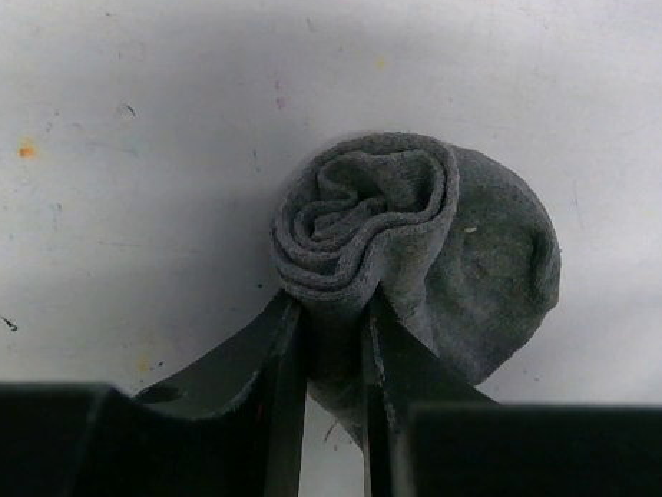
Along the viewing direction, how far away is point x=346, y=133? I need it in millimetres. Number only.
155
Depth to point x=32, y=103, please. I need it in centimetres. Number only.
11.7
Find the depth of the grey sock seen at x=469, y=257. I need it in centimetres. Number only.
17.0
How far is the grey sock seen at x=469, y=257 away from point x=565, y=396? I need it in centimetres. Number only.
11.5
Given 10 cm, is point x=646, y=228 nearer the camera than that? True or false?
false
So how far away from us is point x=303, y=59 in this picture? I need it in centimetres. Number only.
14.3
